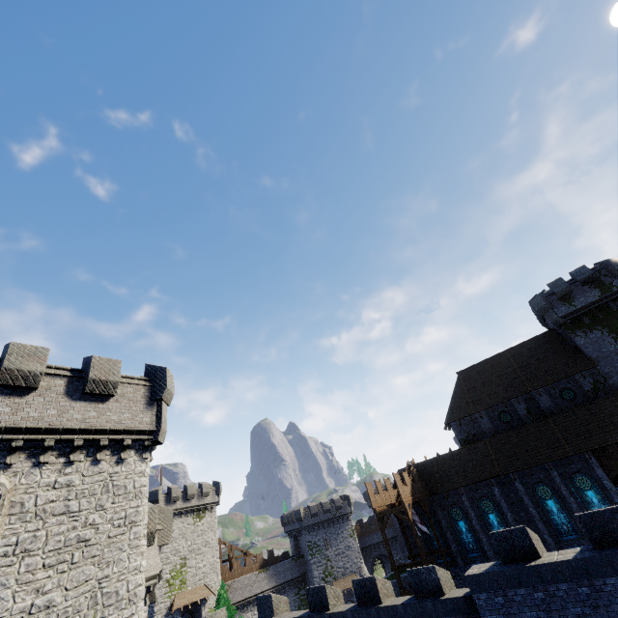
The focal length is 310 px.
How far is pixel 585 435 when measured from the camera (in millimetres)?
26156

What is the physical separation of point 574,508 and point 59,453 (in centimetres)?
3548

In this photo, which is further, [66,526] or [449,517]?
[449,517]

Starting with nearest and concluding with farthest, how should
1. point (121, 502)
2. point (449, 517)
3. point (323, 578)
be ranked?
point (121, 502) < point (449, 517) < point (323, 578)

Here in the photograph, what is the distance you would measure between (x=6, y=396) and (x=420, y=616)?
18673 millimetres

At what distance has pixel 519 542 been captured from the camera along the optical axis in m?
11.4

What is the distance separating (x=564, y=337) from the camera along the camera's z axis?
106 feet

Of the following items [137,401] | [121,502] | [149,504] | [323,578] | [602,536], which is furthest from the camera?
[323,578]

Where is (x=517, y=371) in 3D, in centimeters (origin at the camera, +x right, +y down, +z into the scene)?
(2283, 683, 3391)

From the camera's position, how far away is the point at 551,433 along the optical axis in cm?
2806

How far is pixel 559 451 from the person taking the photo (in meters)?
26.7

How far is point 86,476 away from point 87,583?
3.70 meters

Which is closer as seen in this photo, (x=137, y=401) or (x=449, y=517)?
(x=137, y=401)

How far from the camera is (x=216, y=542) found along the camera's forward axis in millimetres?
46312

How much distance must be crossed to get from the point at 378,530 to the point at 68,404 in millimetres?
66072

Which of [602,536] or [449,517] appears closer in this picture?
[602,536]

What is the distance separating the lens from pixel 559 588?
1000 cm

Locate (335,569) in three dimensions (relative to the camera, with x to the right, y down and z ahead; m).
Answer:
(4.53, 44.43, 52.75)

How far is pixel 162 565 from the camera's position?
131 ft

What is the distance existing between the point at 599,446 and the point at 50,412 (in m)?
37.0

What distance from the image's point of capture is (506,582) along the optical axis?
426 inches

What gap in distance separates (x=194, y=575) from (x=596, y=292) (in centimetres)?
5898

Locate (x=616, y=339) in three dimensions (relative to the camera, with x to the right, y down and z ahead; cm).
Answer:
(2871, 284, 2884)
